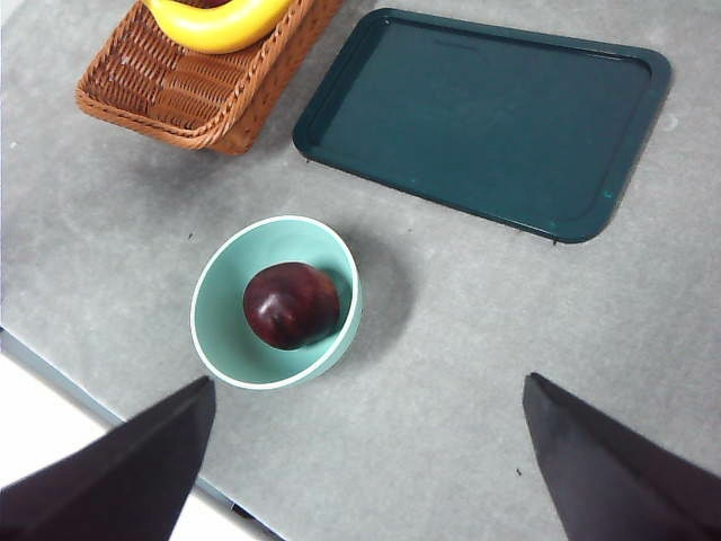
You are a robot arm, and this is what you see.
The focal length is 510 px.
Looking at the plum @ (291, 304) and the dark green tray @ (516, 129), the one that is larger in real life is the dark green tray.
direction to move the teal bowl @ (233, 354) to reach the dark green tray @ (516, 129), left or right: right
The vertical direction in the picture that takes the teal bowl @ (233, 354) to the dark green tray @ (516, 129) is up.
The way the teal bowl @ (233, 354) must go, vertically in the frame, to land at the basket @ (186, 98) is up.
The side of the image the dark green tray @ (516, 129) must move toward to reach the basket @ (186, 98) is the left.
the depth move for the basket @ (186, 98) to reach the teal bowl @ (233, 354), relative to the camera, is closer
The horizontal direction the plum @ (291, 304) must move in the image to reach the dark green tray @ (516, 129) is right.
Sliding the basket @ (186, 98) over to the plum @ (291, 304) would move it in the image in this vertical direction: down.
